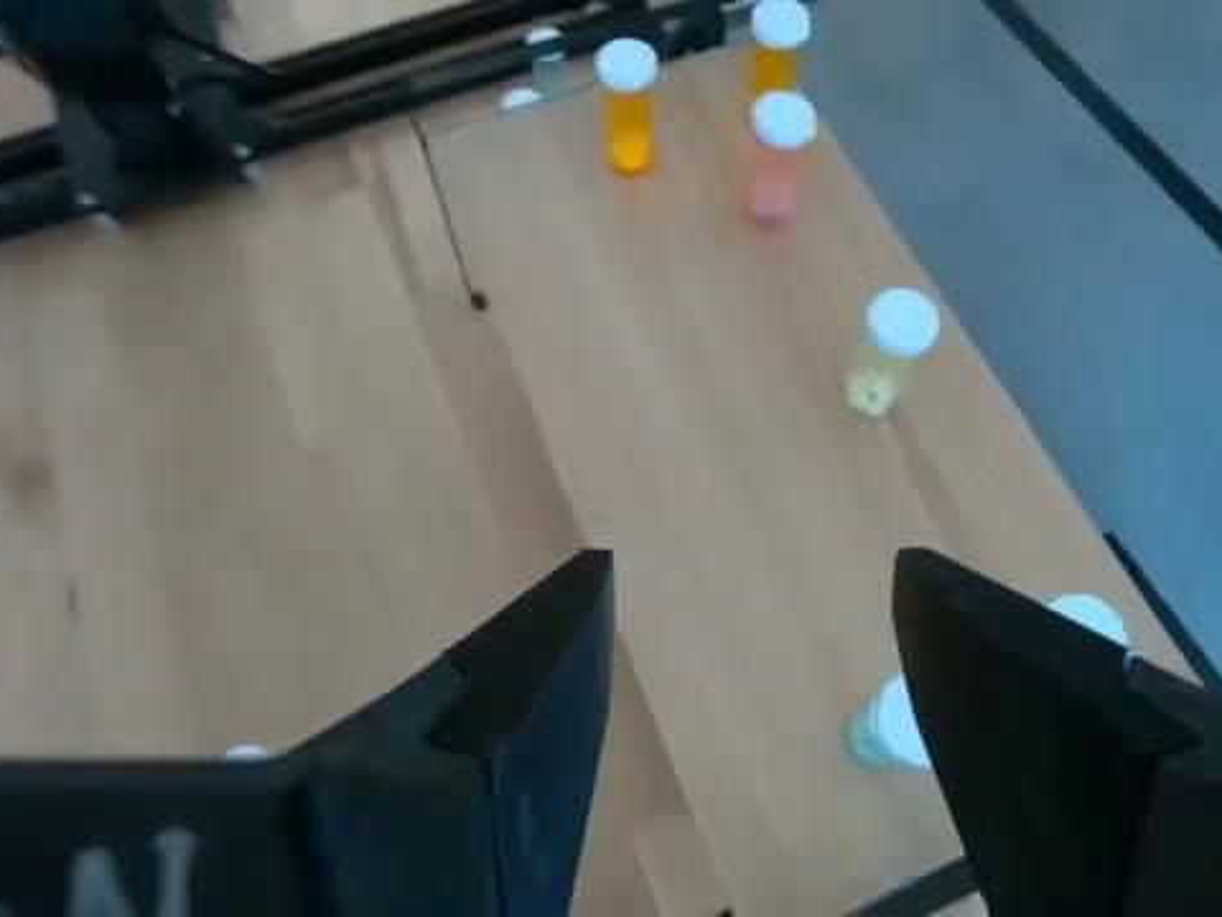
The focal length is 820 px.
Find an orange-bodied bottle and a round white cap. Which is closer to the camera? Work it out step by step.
Orange-bodied bottle: at (772, 59), depth ≈ 38.1 cm
Round white cap: at (905, 317), depth ≈ 30.0 cm
Comparison: 30.0 < 38.1
Closer: round white cap
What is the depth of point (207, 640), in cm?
45.5
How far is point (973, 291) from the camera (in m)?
1.523
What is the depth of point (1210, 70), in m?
1.801
